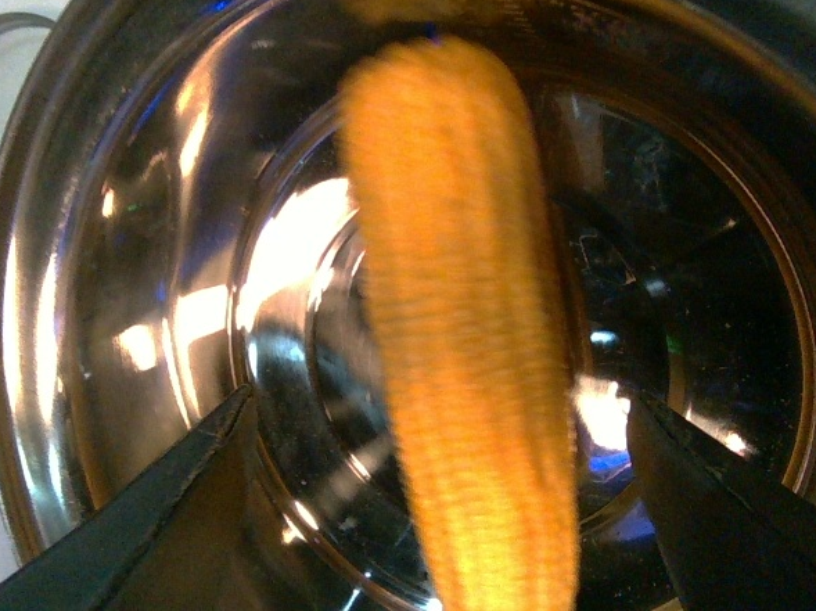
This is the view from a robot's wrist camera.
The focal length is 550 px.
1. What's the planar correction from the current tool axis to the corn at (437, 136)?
Right: 0.2 centimetres and up: 3.8 centimetres.
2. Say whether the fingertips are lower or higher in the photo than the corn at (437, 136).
Lower.
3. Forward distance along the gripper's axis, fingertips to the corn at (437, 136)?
4.3 centimetres.
